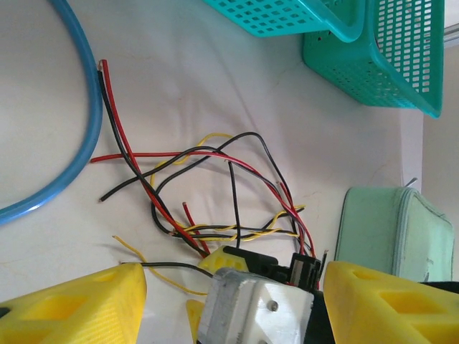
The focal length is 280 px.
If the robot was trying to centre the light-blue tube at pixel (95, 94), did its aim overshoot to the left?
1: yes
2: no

2

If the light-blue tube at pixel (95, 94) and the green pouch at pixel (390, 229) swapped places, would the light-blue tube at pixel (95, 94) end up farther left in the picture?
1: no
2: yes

1

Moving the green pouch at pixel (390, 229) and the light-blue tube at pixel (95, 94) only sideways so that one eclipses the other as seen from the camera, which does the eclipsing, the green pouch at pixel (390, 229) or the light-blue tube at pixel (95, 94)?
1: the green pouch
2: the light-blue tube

2

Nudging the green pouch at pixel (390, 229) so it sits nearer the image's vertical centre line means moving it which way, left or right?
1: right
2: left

2

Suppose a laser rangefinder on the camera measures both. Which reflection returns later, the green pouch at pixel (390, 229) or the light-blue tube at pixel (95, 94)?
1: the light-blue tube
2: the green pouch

2

